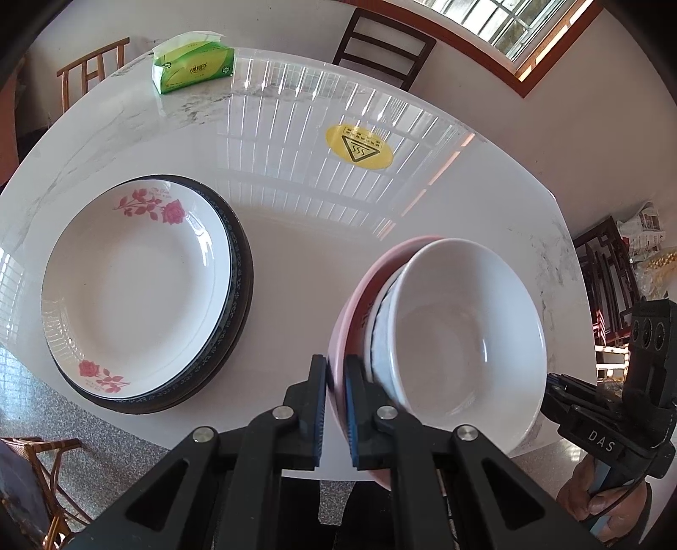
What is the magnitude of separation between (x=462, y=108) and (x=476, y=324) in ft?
4.105

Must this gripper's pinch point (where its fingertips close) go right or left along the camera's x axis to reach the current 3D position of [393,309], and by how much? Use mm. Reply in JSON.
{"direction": "right", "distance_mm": 24}

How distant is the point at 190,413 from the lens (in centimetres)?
15.4

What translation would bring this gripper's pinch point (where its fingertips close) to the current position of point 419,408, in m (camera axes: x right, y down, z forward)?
(0.050, 0.032, 0.003)

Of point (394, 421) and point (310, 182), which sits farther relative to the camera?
point (310, 182)

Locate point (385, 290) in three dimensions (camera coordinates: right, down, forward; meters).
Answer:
(0.023, -0.001, 0.117)

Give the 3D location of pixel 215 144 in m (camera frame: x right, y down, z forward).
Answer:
(-0.138, -0.172, 0.243)

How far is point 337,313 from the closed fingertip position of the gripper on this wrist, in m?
0.088

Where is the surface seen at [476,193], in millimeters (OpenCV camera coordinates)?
(238, -167, 366)

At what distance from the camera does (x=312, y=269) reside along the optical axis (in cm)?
22.4

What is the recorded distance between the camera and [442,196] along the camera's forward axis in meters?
0.326

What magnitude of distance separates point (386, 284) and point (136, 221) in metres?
0.208

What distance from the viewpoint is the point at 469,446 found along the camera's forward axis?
0.057m

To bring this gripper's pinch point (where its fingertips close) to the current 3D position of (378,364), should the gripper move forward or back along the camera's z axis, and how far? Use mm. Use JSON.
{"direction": "back", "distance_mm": 31}

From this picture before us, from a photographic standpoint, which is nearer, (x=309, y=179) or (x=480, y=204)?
(x=309, y=179)

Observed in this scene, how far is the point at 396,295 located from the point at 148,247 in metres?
0.193

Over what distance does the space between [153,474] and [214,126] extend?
13.75 inches

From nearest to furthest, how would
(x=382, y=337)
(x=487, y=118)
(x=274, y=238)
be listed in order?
(x=382, y=337) < (x=274, y=238) < (x=487, y=118)

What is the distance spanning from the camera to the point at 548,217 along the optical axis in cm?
48.2

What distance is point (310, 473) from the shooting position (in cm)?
16.4

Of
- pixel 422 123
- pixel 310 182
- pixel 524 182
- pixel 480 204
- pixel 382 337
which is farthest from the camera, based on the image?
pixel 524 182

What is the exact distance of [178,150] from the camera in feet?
0.742

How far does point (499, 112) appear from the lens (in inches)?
32.72

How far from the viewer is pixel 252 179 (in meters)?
0.240

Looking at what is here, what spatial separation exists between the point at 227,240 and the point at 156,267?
0.068 metres

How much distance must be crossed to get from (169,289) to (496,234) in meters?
0.426
